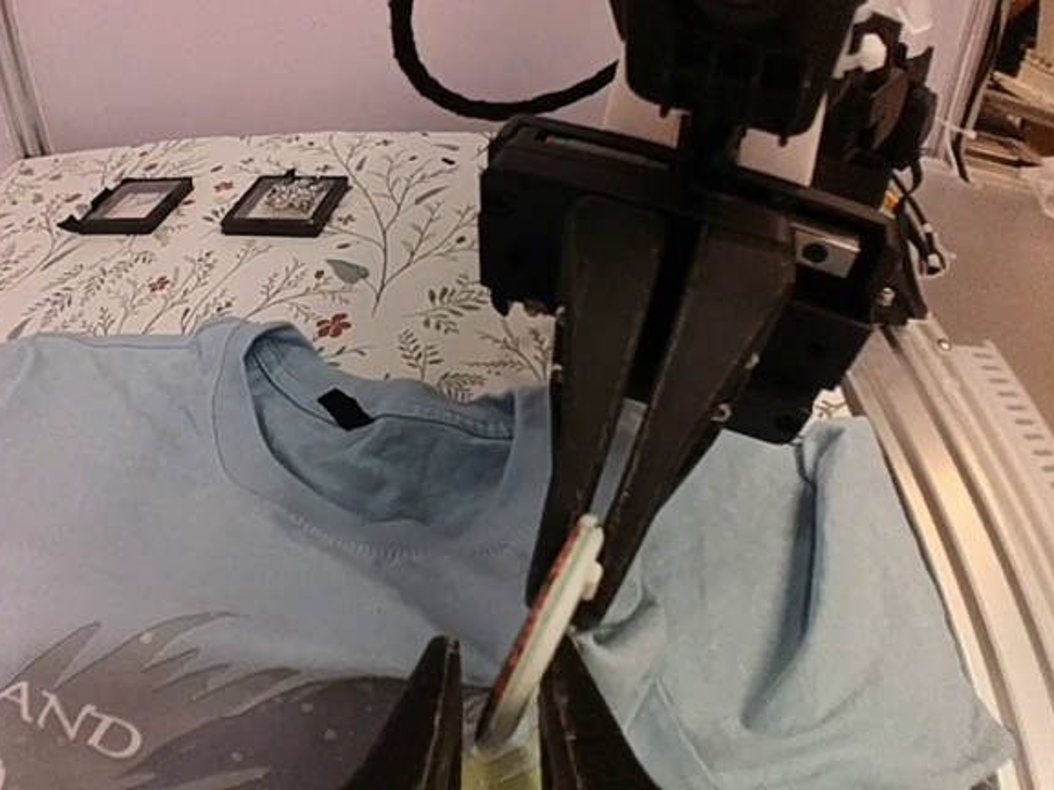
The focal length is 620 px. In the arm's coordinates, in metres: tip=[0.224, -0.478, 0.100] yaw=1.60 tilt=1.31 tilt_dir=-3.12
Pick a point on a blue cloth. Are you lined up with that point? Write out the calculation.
Blue cloth: pixel (187, 580)
Spot straight below the gripper: (491, 764)
Gap right in the image: about -0.111 m
Gap up in the image: about 0.055 m
Image right, in the arm's axes = (cos(yaw), sin(yaw)) = (cos(1.60), sin(1.60)) = (-0.029, 1.000)
Image up, in the arm's axes = (-sin(yaw), cos(yaw)) = (-1.000, -0.029)
Move = gap right * image right + gap up * image up = -0.111 * (-0.029, 1.000) + 0.055 * (-1.000, -0.029) = (-0.052, -0.113) m
New position = tip + move = (0.224, -0.478) + (-0.052, -0.113) = (0.172, -0.591) m
Length of the move = sqrt((-0.052)^2 + (-0.113)^2) = 0.124 m
Lined up (within 0.02 m)? 0.124 >= 0.02, so no
